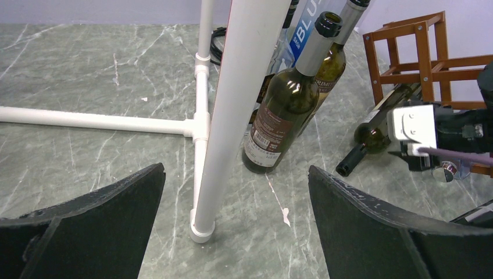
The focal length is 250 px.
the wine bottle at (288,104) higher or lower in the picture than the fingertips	higher
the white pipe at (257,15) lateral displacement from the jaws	1.1 cm right
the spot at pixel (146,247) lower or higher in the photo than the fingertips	lower
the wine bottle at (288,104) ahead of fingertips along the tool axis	16.5 cm
